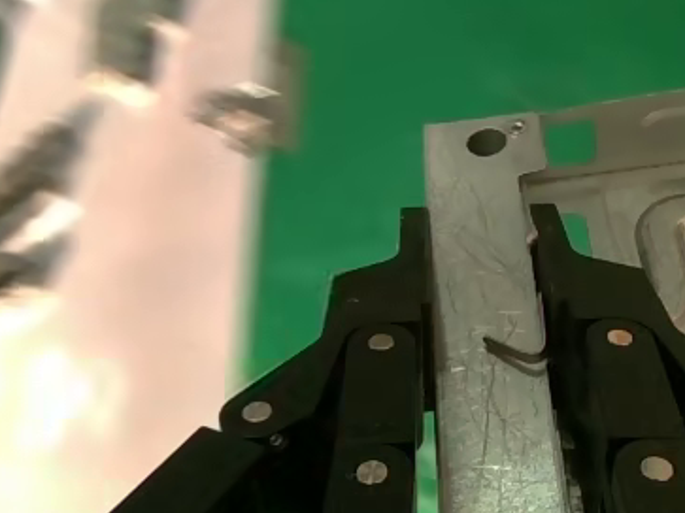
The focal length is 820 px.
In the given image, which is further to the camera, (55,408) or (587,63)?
(55,408)

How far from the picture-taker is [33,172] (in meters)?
0.80

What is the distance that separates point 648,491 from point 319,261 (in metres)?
0.33

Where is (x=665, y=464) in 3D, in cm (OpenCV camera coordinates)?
(3.7, 2.4, 9.2)

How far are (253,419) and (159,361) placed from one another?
54.2cm

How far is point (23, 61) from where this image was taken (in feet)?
3.08

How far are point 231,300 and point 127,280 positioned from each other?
0.12 m

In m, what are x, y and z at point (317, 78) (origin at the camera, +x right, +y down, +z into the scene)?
(-0.013, -0.101, 0.466)

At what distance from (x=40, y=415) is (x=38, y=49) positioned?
0.44 m

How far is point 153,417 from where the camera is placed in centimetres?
61.3

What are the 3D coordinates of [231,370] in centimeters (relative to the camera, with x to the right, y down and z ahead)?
(-7.6, 7.9, 58.9)

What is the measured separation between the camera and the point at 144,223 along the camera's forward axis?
704 mm

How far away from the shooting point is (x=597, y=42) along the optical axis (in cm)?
37.4

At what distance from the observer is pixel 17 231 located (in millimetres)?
794

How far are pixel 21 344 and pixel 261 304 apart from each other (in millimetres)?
385

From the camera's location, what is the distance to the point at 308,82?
1.534ft

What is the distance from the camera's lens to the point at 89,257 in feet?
2.38

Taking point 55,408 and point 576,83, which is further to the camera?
point 55,408

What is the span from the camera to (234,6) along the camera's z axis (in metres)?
0.76

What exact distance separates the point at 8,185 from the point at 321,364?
2.508 ft
